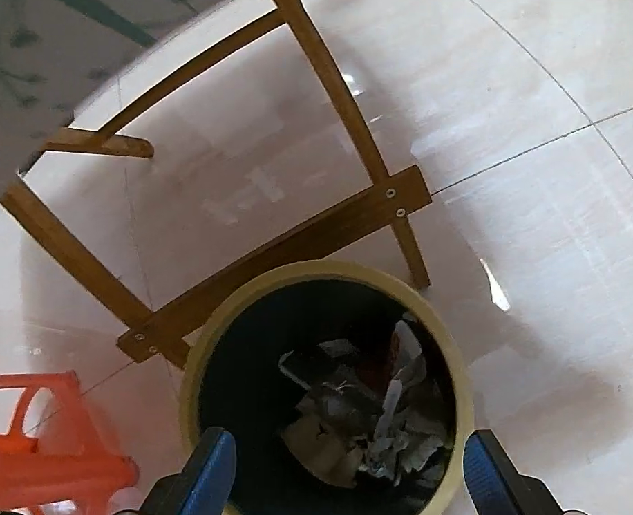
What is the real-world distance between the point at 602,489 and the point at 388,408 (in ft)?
1.035

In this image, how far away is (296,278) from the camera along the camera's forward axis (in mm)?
358

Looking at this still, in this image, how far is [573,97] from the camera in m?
0.559

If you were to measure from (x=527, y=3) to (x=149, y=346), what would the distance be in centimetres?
88.8

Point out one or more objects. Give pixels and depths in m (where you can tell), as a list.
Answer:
- orange stool [19, 446]
- tiled floor [571, 203]: 0.508 m

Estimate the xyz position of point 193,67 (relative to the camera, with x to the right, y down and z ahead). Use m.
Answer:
(-0.223, -0.351, 0.701)

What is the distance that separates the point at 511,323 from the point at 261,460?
1.110ft

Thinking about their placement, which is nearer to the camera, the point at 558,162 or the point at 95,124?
the point at 558,162

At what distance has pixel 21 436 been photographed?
70.8 centimetres

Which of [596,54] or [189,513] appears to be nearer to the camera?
[189,513]

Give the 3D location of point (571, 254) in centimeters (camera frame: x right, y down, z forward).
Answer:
(32.8, -1.6, 48.6)

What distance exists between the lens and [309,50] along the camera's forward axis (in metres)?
0.382

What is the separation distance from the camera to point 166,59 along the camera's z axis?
3.320ft

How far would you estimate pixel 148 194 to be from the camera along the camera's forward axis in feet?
2.692

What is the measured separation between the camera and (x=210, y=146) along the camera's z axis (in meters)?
0.802

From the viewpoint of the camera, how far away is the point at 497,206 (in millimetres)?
545

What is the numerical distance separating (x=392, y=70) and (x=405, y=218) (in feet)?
1.191

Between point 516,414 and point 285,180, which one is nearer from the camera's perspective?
point 516,414
